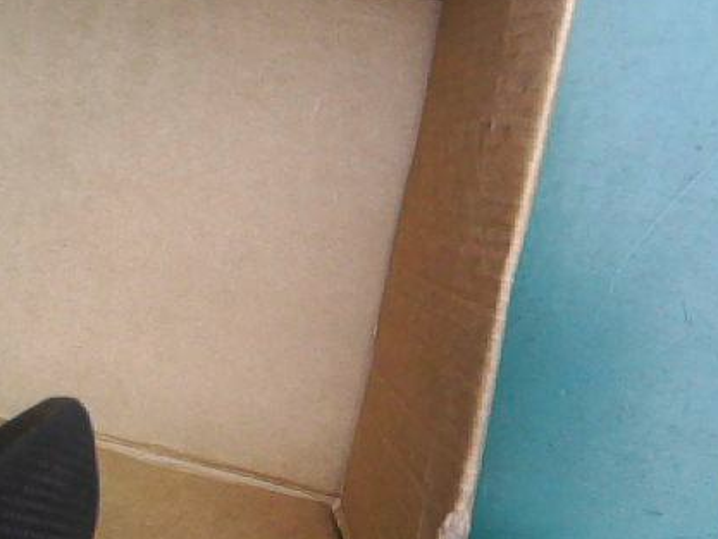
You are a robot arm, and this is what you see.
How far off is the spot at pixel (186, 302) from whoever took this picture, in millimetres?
310 mm
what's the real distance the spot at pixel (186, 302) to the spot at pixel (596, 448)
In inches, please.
6.0 in
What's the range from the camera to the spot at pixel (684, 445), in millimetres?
281 mm
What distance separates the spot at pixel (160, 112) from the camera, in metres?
0.311 m
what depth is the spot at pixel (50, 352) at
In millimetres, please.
320 mm
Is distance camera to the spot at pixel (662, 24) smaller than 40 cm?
Yep
